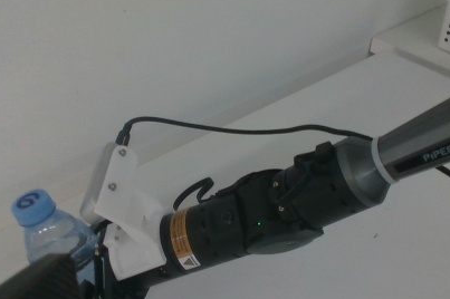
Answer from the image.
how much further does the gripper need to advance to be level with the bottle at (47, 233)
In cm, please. about 26 centimeters
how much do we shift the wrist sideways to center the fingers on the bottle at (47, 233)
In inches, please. left: 7 inches
